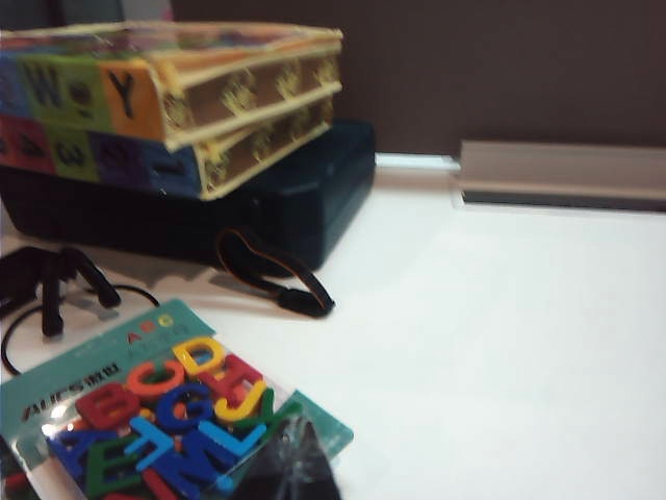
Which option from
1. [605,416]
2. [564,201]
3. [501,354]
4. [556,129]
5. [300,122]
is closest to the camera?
[605,416]

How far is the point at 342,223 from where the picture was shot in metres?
0.509

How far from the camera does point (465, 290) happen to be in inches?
17.17

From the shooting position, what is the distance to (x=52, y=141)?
40.6 cm

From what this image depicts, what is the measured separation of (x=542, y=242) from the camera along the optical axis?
519 millimetres

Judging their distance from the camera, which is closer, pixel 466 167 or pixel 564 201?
pixel 564 201

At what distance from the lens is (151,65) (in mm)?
312

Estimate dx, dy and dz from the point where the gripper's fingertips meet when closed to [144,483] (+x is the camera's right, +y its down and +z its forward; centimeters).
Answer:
(-8.1, 6.8, 12.2)

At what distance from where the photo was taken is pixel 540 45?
62.7 cm

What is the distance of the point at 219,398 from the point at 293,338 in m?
0.116

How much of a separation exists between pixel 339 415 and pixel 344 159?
27.7 centimetres

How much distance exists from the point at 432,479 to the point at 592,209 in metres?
0.457

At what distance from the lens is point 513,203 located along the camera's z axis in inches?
24.25

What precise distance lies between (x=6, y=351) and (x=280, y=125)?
0.303 m

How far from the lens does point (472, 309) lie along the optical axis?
408 millimetres

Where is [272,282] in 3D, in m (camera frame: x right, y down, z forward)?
(-0.064, 0.029, 0.430)

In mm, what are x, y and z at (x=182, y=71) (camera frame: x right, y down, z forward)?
(-111, -125, 331)

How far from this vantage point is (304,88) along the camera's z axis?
482mm

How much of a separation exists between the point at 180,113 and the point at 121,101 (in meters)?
0.041

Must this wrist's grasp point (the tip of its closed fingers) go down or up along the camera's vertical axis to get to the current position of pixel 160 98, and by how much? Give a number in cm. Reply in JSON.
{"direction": "up", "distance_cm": 14.2}

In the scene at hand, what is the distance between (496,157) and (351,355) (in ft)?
1.412

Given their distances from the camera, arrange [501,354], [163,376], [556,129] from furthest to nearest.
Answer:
[556,129]
[501,354]
[163,376]

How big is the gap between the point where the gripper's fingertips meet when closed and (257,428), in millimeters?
165

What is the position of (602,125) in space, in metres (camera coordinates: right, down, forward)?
(0.364, -0.176, 0.665)

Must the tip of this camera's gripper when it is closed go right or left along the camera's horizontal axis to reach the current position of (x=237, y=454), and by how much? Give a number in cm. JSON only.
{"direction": "left", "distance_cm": 4.1}

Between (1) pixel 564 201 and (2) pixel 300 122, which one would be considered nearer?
(2) pixel 300 122

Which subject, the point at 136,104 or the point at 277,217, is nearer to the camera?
the point at 136,104
